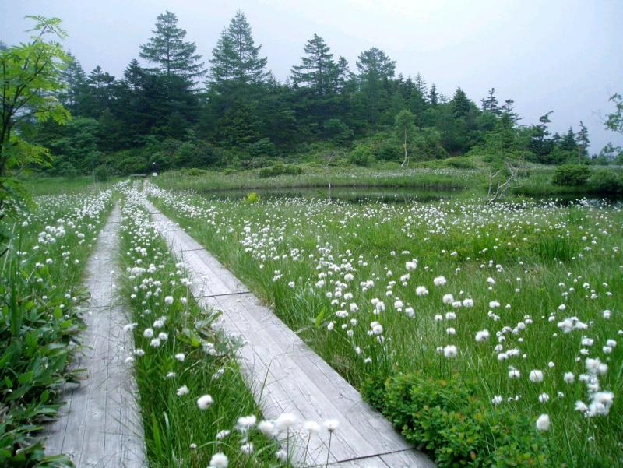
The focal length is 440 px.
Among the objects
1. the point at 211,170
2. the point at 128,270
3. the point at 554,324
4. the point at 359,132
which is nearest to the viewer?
the point at 554,324

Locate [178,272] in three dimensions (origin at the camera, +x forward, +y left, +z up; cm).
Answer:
(387, 117, -34)

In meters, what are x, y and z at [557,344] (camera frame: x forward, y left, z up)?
(2.99, -1.67, -0.75)

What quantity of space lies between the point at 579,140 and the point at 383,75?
31745 millimetres

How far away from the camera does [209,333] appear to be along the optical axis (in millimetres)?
2896

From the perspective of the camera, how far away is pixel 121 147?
47219 mm

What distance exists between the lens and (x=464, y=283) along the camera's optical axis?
15.5ft

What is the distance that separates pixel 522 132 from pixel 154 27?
142 feet

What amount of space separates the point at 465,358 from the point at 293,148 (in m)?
50.5

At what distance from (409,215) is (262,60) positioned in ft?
169

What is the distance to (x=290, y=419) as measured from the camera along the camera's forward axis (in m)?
1.46

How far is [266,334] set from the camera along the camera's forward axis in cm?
315

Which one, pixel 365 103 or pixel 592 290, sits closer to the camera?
pixel 592 290

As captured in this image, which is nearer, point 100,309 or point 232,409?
point 232,409

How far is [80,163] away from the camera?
37906mm

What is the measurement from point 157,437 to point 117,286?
284cm

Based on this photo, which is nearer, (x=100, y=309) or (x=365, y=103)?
(x=100, y=309)

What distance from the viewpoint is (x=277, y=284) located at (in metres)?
4.14

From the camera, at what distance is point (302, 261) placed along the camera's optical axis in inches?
200

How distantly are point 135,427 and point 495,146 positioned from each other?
23.6m

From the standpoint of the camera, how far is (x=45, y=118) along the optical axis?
2896 millimetres

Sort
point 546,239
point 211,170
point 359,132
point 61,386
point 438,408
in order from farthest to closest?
1. point 359,132
2. point 211,170
3. point 546,239
4. point 61,386
5. point 438,408

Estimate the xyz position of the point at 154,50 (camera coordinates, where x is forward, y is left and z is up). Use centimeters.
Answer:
(5225, 1864, 2183)
